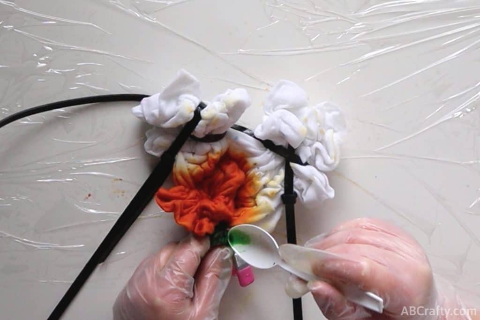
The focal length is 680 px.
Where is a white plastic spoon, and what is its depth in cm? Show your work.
Location: (271, 257)
Opposite edges: (229, 232), (382, 305)
Apparent size = √((382 - 229)² + (305 - 232)²) = 170 px
Actual size ≈ 14.0 cm
Depth = focal length × actual size / apparent size = 680 × 14.0 / 170 = 56.0 cm
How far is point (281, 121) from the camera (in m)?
0.59
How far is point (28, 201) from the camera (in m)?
0.62
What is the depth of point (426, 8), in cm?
66.0
